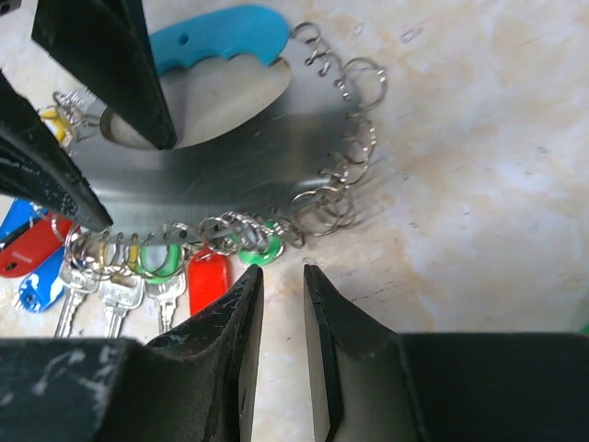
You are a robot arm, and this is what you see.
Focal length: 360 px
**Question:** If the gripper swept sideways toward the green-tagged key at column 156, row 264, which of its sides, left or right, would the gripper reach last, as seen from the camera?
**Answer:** left

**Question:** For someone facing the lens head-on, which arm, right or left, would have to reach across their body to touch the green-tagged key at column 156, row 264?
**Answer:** left

